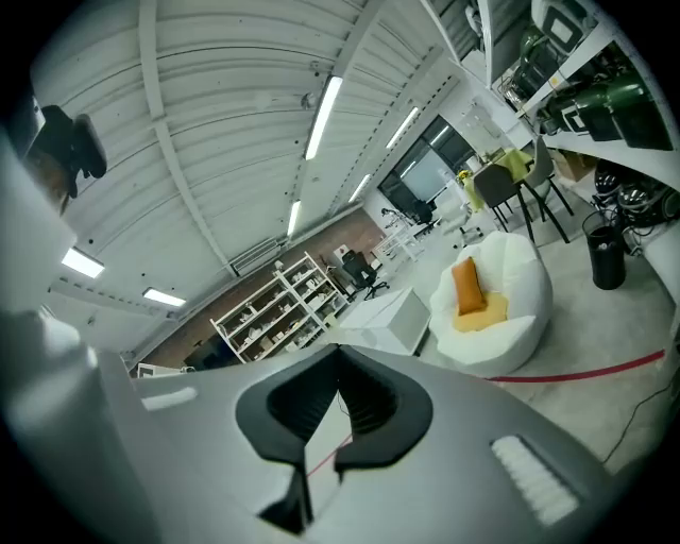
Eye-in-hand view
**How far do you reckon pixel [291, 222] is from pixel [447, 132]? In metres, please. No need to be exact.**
Approximately 5.2 m

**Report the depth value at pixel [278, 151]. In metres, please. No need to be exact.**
Approximately 2.0 m

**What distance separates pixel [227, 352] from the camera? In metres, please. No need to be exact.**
Approximately 3.3 m

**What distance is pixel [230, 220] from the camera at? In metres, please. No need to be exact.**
Approximately 2.5 m

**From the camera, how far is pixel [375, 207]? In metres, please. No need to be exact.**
Approximately 5.4 m

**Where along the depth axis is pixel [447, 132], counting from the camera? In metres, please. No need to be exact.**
Approximately 3.4 m

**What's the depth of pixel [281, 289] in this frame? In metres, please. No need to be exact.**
Approximately 4.2 m

